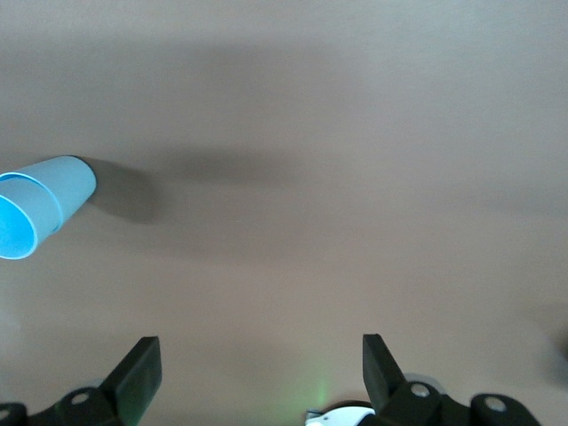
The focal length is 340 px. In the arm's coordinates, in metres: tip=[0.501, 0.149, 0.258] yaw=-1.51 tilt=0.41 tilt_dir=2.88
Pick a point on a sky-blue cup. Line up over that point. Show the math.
Sky-blue cup: at (42, 194)
Going straight down, the gripper lands at: (304, 158)
Gap right in the picture ≈ -0.260 m
Gap up in the picture ≈ -0.016 m
Picture right, in the arm's axes = (cos(yaw), sin(yaw)) = (cos(-1.51), sin(-1.51)) = (0.061, -0.998)
Picture up, in the arm's axes = (-sin(yaw), cos(yaw)) = (0.998, 0.061)
Move = gap right · picture right + gap up · picture up = -0.260 · (0.061, -0.998) + (-0.016) · (0.998, 0.061) = (-0.032, 0.259) m
New position = tip + move = (0.501, 0.149) + (-0.032, 0.259) = (0.469, 0.408) m
Length of the move = √((-0.032)² + 0.259²) = 0.261 m
Lined up already (within 0.02 m)? 0.261 ≥ 0.02, so no
